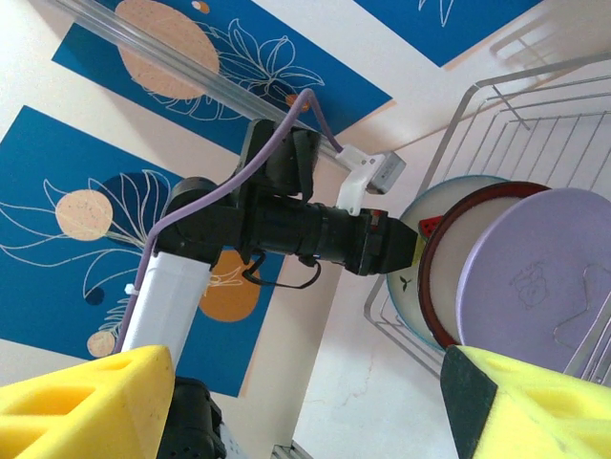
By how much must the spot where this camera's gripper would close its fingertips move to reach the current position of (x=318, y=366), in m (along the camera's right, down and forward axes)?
(0.032, 0.273, 0.743)

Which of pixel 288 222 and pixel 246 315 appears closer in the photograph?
pixel 288 222

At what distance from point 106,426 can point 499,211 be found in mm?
390

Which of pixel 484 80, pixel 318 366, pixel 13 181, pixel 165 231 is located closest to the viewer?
pixel 165 231

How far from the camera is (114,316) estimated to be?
745 millimetres

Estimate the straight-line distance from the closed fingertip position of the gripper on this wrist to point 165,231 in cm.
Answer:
26.7

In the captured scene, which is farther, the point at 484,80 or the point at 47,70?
the point at 47,70

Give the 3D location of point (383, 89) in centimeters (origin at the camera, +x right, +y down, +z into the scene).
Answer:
(15.9, -27.9, 74.6)

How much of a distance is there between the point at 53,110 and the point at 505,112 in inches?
33.48

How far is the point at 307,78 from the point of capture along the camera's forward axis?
0.79 m

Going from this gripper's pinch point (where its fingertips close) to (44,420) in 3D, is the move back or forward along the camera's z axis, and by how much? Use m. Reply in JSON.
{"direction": "back", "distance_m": 0.035}

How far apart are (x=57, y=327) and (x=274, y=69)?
667 millimetres

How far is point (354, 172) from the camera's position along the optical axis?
1.318 feet

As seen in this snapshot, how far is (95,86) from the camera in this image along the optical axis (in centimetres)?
77.9

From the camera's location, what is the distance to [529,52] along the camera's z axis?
569mm

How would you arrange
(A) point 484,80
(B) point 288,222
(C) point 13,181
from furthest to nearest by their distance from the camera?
(C) point 13,181 → (A) point 484,80 → (B) point 288,222

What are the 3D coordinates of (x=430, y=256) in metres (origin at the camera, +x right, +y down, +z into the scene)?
(0.127, 0.027, 0.377)

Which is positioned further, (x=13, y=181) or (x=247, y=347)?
(x=247, y=347)

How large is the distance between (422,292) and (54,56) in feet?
2.74

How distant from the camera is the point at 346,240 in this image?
376 mm

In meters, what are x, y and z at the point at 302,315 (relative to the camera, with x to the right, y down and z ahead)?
(-0.004, 0.211, 0.926)

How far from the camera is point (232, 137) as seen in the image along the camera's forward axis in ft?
2.95

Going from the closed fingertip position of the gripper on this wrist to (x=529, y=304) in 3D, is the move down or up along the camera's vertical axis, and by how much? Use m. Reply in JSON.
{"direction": "down", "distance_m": 0.032}

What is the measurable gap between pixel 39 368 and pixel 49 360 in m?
0.02

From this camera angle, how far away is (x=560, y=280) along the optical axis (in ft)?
1.06

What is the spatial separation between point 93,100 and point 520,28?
79.0 centimetres

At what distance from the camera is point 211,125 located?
34.62 inches
